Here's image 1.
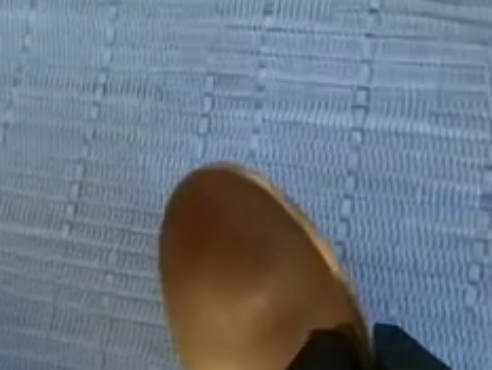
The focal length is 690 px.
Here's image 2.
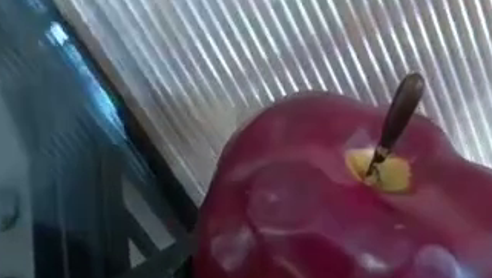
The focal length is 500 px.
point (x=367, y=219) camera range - 2.9 in
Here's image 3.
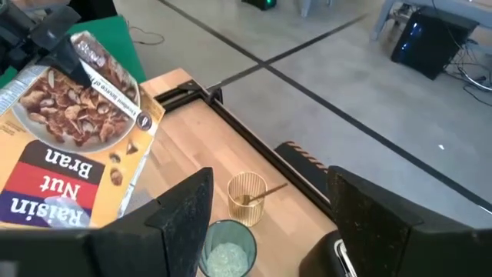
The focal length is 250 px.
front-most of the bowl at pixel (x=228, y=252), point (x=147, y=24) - the bowl at pixel (x=228, y=252)
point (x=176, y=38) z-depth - 115.2 in
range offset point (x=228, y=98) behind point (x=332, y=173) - 82.0 in
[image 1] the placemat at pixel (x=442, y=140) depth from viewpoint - 4.9 in
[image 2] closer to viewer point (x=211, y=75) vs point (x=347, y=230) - point (x=347, y=230)
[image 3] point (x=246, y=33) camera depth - 118.7 in
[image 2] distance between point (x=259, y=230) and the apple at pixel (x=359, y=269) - 0.6 in
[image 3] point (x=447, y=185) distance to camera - 65.6 in
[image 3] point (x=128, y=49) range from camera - 70.4 in
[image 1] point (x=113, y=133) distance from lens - 5.6 in
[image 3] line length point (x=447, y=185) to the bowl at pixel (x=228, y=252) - 73.2 in
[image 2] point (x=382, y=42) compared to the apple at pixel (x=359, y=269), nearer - the apple at pixel (x=359, y=269)
